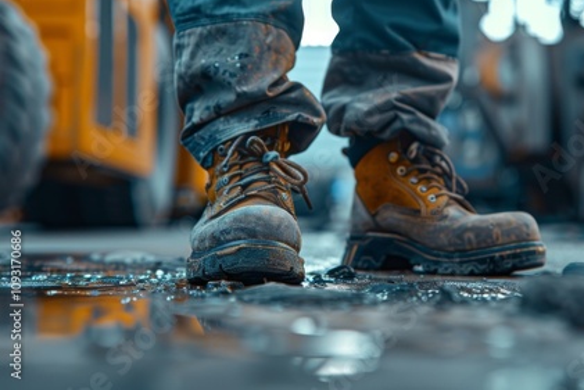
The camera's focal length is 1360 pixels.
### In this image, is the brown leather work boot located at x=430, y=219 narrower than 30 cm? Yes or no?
Yes.

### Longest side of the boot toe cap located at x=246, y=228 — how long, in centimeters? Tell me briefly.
11 cm end to end.

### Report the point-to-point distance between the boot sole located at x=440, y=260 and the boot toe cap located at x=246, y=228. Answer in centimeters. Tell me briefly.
Estimated: 32 cm.

